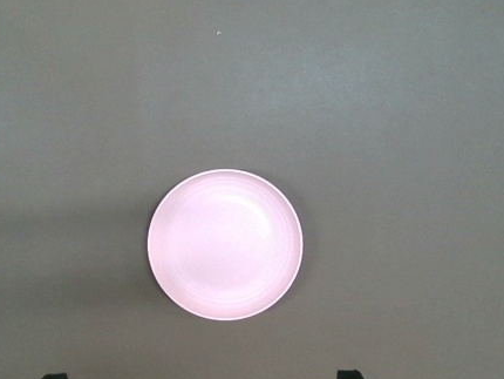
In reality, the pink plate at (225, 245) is 20 cm wide.
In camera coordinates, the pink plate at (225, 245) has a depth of 59 cm.
